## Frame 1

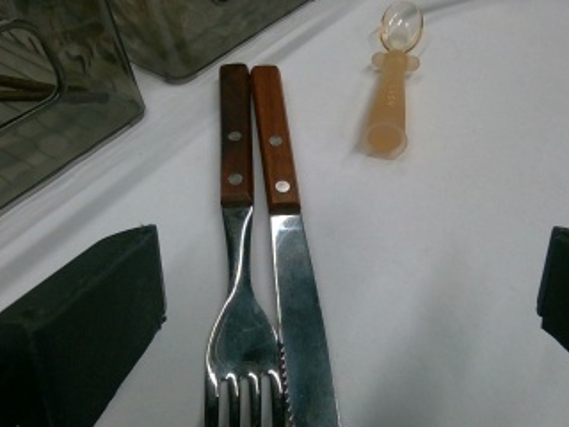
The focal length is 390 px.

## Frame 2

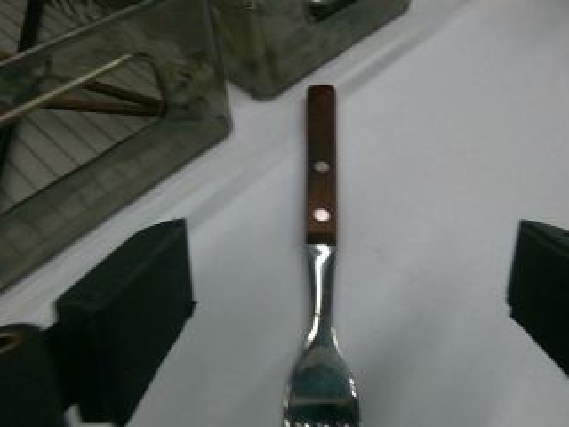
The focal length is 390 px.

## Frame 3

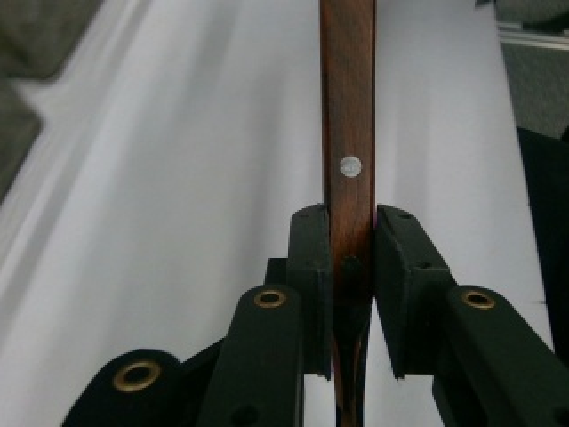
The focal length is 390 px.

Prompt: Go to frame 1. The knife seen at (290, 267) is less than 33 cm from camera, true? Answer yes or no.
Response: yes

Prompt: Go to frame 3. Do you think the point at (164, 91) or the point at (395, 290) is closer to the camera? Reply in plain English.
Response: The point at (395, 290) is nearer.

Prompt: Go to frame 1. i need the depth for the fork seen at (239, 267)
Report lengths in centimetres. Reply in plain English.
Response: It's roughly 14.4 cm from the lens.

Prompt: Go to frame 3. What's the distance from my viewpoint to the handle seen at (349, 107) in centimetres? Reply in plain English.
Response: The handle seen at (349, 107) sits about 8.6 cm away.

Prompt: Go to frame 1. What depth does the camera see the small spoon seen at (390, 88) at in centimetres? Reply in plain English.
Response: Close to 19.5 cm.

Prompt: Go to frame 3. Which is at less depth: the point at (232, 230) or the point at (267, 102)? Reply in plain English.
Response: Pretty sure it's the point at (232, 230).

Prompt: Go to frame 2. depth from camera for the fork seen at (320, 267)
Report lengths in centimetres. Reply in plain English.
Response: 15.2 cm from the camera.

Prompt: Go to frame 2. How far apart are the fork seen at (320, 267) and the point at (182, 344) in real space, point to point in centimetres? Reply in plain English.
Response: approx 5.8 cm

